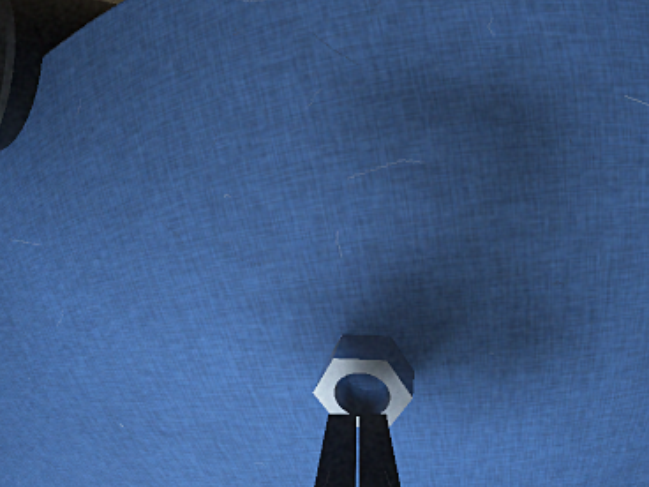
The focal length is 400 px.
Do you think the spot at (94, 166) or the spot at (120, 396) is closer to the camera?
the spot at (94, 166)

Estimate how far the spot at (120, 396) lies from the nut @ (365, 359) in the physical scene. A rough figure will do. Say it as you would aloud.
fifteen centimetres

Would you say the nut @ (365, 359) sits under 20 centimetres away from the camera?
yes

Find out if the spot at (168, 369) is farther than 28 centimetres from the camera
no

